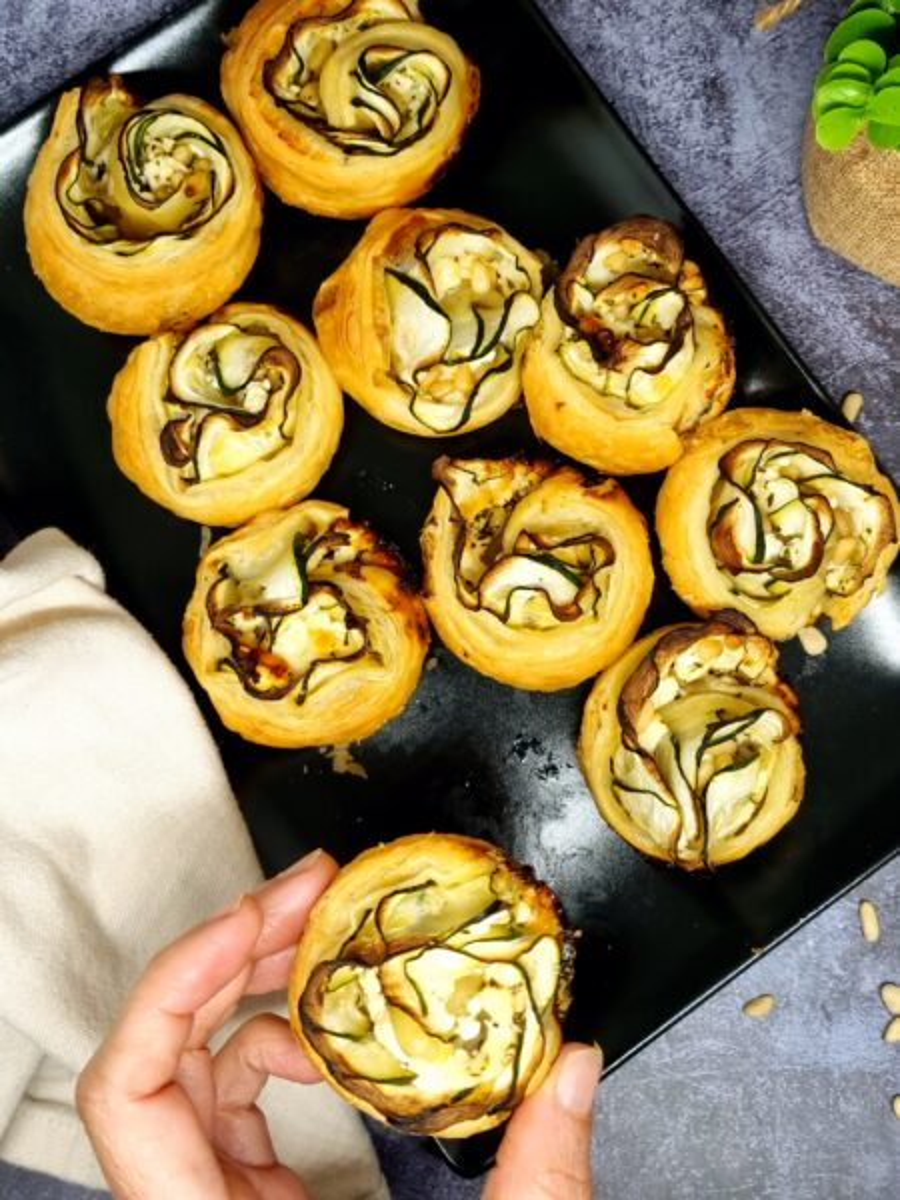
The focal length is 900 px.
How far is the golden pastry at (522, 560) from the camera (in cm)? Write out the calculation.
Opposite edges: (536, 461), (536, 692)
Physical span ≈ 6.7 cm
Span in the image = 692 - 461 = 231 px
Depth = focal length * physical span / span in the image = 900 * 6.7 / 231 = 26.1 cm
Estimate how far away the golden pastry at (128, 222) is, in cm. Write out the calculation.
Opposite edges: (114, 75), (114, 334)
Physical span ≈ 8.0 cm
Span in the image = 334 - 75 = 259 px
Depth = focal length * physical span / span in the image = 900 * 8.0 / 259 = 27.8 cm
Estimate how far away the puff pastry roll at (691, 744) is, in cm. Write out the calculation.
Opposite edges: (691, 622), (691, 871)
Physical span ≈ 7.0 cm
Span in the image = 871 - 622 = 249 px
Depth = focal length * physical span / span in the image = 900 * 7.0 / 249 = 25.3 cm
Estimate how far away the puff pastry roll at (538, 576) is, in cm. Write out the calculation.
Opposite edges: (424, 574), (655, 576)
Physical span ≈ 6.7 cm
Span in the image = sqrt((655 - 424)^2 + (576 - 574)^2) = 231 px
Depth = focal length * physical span / span in the image = 900 * 6.7 / 231 = 26.1 cm
